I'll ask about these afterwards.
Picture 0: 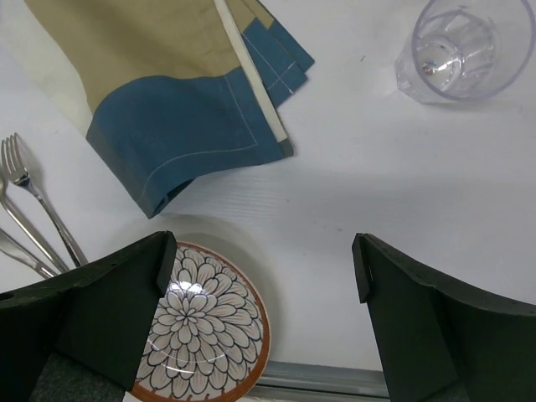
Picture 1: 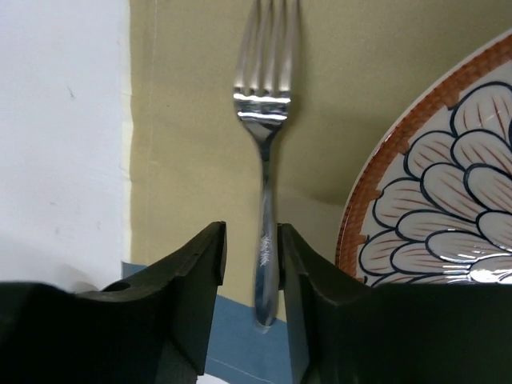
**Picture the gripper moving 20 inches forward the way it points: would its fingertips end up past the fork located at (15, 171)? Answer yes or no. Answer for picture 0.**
yes

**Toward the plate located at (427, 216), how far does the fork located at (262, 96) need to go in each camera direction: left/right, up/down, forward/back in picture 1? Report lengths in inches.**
2.9 inches to the right, then 2.2 inches down, then 0.4 inches back

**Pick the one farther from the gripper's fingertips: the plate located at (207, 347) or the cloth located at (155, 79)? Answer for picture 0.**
the plate

